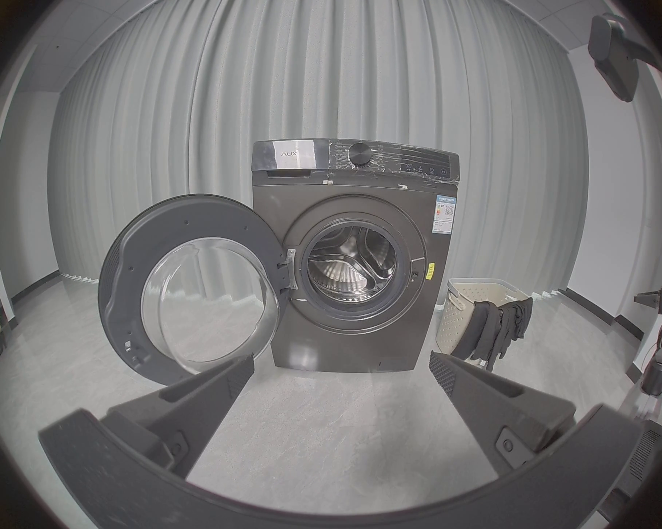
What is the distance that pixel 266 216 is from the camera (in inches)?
20.16

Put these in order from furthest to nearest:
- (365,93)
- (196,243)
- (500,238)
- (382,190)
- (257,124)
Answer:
(500,238) > (257,124) > (365,93) > (382,190) > (196,243)

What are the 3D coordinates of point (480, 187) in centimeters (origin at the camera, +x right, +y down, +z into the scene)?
(92.5, -47.9, 91.8)

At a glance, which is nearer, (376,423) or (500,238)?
(376,423)

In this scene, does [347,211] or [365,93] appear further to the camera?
[365,93]

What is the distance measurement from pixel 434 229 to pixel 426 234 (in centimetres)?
2.8

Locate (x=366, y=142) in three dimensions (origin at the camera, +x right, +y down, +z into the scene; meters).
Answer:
(0.092, -0.317, 0.433)

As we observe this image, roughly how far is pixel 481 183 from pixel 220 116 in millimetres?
1594

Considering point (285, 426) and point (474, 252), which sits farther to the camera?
point (474, 252)

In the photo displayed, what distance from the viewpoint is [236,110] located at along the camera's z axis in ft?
2.68

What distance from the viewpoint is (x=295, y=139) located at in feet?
1.44

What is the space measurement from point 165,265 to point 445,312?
1.01m

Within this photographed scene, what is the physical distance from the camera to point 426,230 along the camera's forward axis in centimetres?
49.9

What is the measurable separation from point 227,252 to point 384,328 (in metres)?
0.54

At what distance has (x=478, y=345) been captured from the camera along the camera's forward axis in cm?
57.0

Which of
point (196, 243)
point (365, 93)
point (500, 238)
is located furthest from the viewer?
point (500, 238)

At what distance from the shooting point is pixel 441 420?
19.02 inches

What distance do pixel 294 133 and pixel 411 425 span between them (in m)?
1.38

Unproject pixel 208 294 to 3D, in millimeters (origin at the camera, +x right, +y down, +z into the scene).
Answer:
(-845, 209, 1162)

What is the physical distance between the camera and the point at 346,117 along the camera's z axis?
2.775 feet

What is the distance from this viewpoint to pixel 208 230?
0.33 m

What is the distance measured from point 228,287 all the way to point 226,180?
0.68 metres

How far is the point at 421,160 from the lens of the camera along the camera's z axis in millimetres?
432
